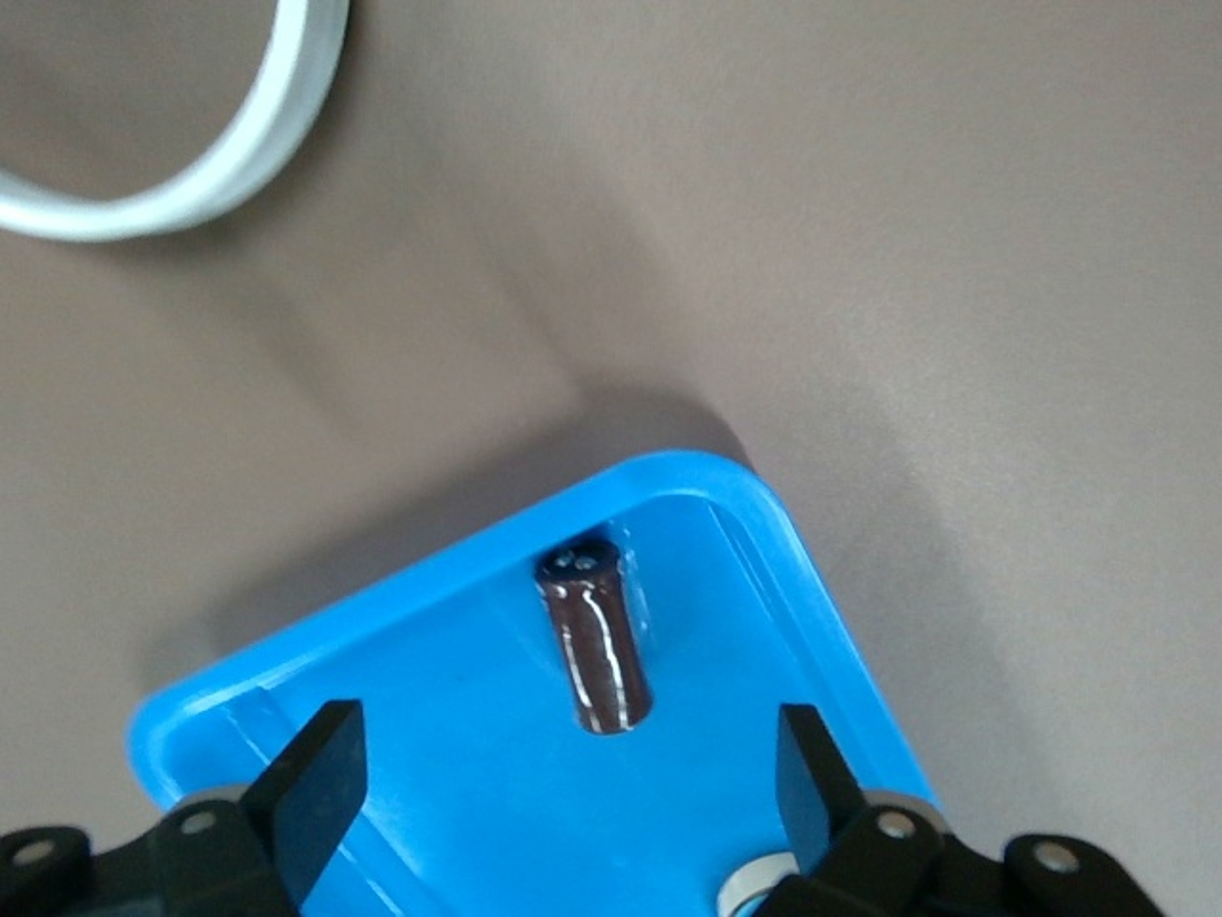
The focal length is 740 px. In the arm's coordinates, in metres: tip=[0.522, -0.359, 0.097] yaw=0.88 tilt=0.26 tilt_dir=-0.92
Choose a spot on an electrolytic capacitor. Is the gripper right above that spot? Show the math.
Electrolytic capacitor: pixel (592, 640)
Spot straight below the gripper: (599, 578)
Offset right in the image ~ -0.002 m
Offset up in the image ~ -0.023 m
Image right, in the arm's axes = (cos(yaw), sin(yaw)) = (cos(0.88), sin(0.88)) = (0.637, 0.771)
Image up, in the arm's axes = (-sin(yaw), cos(yaw)) = (-0.771, 0.637)
Move = offset right * image right + offset up * image up = -0.002 * (0.637, 0.771) + (-0.023) * (-0.771, 0.637) = (0.016, -0.016) m
New position = tip + move = (0.522, -0.359) + (0.016, -0.016) = (0.538, -0.375) m
Length of the move = sqrt(0.016**2 + (-0.016)**2) = 0.023 m
Lined up (within 0.02 m)? 0.023 >= 0.02, so no
